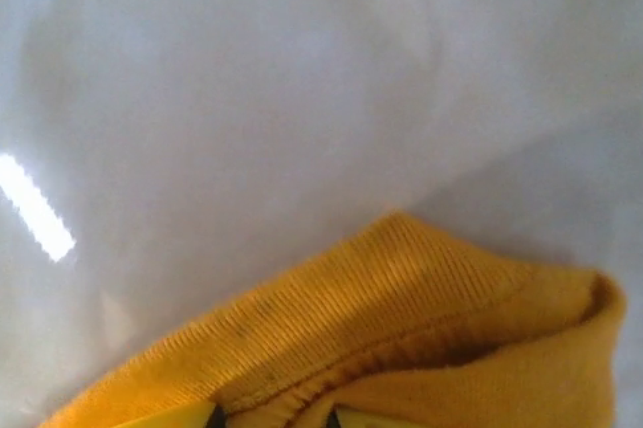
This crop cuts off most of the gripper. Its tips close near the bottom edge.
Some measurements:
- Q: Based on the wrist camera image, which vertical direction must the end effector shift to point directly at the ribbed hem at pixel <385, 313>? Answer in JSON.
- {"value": "up"}
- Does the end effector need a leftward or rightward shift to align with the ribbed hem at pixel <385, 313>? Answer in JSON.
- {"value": "right"}
